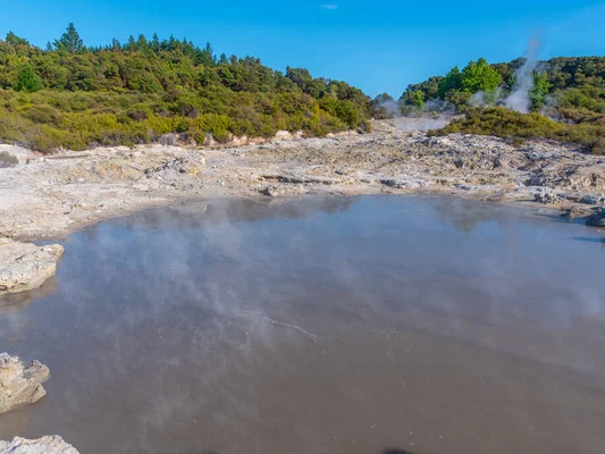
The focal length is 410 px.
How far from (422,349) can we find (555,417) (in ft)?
5.18

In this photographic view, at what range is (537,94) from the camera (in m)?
36.1

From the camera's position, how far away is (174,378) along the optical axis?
4.78m

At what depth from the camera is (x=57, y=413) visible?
4296 millimetres

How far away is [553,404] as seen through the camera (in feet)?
14.1

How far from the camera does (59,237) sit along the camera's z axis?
937 centimetres

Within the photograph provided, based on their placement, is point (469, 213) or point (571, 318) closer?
point (571, 318)

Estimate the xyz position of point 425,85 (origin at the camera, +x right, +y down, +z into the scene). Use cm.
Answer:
(1849, -2129, 6173)

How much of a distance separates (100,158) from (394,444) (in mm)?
17812

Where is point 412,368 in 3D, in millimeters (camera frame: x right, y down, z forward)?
(1321, 1693, 4915)

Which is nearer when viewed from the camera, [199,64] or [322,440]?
[322,440]

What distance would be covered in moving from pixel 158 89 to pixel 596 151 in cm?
3534

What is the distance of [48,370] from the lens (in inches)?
193

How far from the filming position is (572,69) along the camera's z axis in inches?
1721

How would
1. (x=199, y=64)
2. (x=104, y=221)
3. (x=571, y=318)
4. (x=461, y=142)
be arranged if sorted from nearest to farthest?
(x=571, y=318) → (x=104, y=221) → (x=461, y=142) → (x=199, y=64)

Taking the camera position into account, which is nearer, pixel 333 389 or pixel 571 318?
pixel 333 389

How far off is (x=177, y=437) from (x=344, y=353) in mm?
2170

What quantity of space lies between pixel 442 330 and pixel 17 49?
61.0 meters

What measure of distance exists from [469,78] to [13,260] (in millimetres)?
47565

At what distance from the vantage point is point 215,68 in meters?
45.2

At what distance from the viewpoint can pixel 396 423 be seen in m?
4.09

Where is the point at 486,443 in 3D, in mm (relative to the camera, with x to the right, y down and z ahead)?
(1734, 2037, 3849)

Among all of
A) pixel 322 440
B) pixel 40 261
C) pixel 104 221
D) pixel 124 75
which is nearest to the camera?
pixel 322 440
